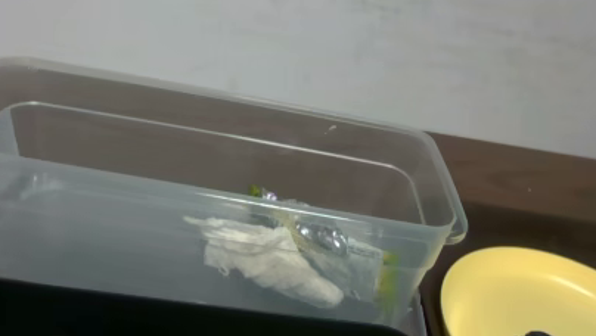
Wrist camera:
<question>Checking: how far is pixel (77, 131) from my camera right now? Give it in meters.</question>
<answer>0.371 m</answer>
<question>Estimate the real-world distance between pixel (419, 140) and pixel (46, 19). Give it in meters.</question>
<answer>0.466 m</answer>
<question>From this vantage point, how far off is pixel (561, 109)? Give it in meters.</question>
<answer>0.608 m</answer>
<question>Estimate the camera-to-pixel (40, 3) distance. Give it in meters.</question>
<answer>0.554 m</answer>
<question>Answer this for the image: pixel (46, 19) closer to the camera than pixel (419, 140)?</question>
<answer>No</answer>
